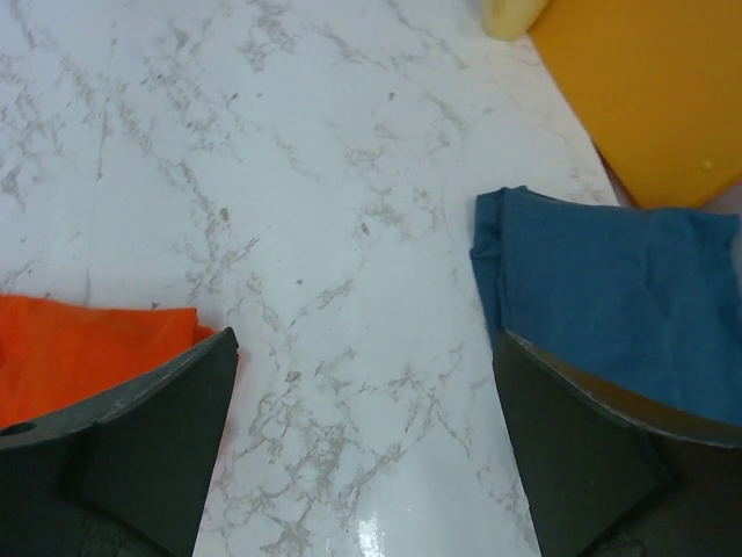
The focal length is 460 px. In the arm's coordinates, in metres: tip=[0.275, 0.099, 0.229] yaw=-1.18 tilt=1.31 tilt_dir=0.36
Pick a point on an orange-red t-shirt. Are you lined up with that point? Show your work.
Orange-red t-shirt: at (81, 348)
Spot straight below the gripper: (335, 431)
Error right in the picture ≈ -0.177 m
Error up in the picture ≈ 0.046 m
Picture right, in the arm's axes = (cos(yaw), sin(yaw)) = (cos(-1.18), sin(-1.18)) = (0.381, -0.925)
Picture up, in the arm's axes = (-sin(yaw), cos(yaw)) = (0.925, 0.381)
Move = error right × picture right + error up × picture up = -0.177 × (0.381, -0.925) + 0.046 × (0.925, 0.381) = (-0.025, 0.181) m
New position = tip + move = (0.275, 0.099) + (-0.025, 0.181) = (0.250, 0.280) m
Distance to move = √((-0.025)² + 0.181²) = 0.183 m
Lined up (within 0.02 m)? 0.183 ≥ 0.02, so no
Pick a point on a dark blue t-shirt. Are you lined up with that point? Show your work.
Dark blue t-shirt: at (615, 302)
Spot straight below the gripper: (335, 431)
Error right in the picture ≈ 0.243 m
Error up in the picture ≈ 0.107 m
Picture right, in the arm's axes = (cos(yaw), sin(yaw)) = (cos(-1.18), sin(-1.18)) = (0.381, -0.925)
Picture up, in the arm's axes = (-sin(yaw), cos(yaw)) = (0.925, 0.381)
Move = error right × picture right + error up × picture up = 0.243 × (0.381, -0.925) + 0.107 × (0.925, 0.381) = (0.192, -0.184) m
New position = tip + move = (0.275, 0.099) + (0.192, -0.184) = (0.467, -0.085) m
Distance to move = √(0.192² + (-0.184)²) = 0.266 m
Lined up (within 0.02 m)? 0.266 ≥ 0.02, so no
